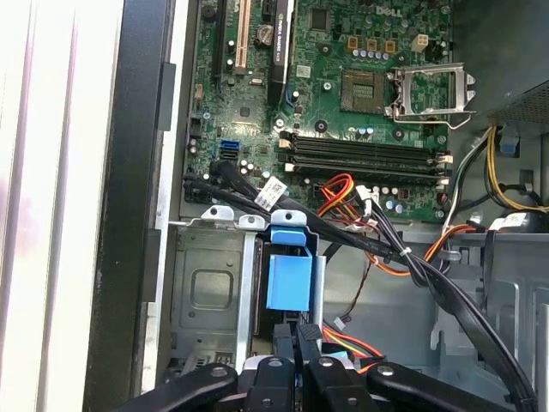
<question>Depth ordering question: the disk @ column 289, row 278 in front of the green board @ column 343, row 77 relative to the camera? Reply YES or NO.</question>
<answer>YES</answer>
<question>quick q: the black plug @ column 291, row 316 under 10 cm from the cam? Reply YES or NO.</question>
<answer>NO</answer>
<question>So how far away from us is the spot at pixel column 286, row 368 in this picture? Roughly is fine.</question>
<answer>about 0.11 m</answer>
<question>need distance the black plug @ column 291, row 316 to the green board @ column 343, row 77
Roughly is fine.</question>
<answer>about 0.24 m</answer>
